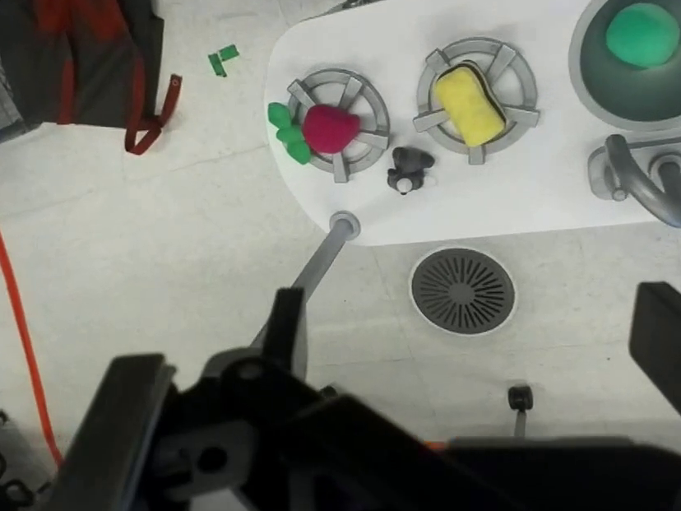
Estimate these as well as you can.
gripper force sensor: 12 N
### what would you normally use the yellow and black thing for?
scrubbing dishes

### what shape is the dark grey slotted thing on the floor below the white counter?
round

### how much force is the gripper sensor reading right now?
the gripper force sensor is reading 12 N.

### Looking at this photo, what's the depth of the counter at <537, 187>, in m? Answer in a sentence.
The estimated depth of the counter at <537, 187> from the camera is 0.704 m.

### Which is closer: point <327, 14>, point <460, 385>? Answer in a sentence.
In this photo, of point <327, 14> and point <460, 385>, the one closer to the camera is point <327, 14>.

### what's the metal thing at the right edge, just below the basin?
a faucet

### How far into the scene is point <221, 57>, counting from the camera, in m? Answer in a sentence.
Along the camera's viewing axis, point <221, 57> is 1.277 m out.

